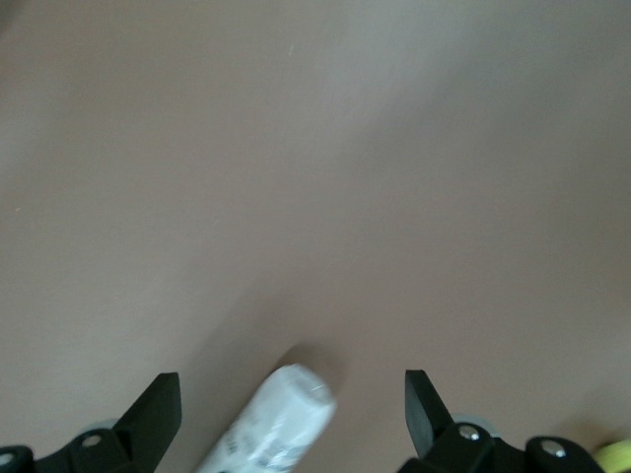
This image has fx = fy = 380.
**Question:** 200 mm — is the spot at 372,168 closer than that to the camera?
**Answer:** nope

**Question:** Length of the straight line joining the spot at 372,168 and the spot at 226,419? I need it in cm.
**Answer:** 32.3

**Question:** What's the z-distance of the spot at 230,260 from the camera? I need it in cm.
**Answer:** 40.4

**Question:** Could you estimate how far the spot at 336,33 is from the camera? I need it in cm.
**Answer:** 37.7

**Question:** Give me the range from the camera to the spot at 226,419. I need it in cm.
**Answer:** 43.0

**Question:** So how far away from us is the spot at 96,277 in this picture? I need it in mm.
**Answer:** 398

